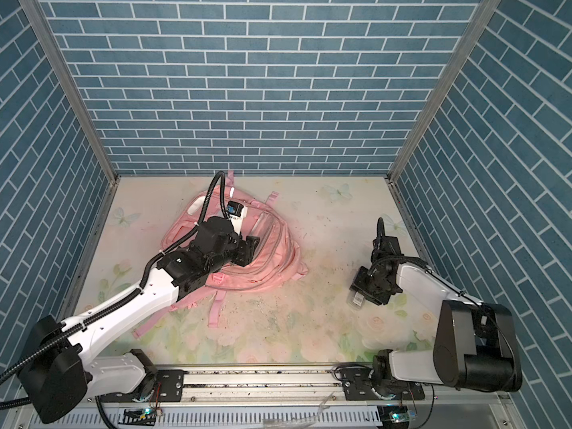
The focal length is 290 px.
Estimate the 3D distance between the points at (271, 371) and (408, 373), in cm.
33.9
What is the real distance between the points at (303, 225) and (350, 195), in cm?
25.9
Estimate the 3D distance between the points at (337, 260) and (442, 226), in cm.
36.7
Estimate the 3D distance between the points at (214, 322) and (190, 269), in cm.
37.1
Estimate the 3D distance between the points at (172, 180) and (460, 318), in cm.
103.7
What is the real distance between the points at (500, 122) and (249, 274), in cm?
76.7
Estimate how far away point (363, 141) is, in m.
1.151
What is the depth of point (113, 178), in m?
1.254
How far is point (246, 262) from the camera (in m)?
0.692
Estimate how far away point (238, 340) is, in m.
0.828
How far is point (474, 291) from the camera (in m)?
0.842
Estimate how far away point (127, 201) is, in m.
1.152
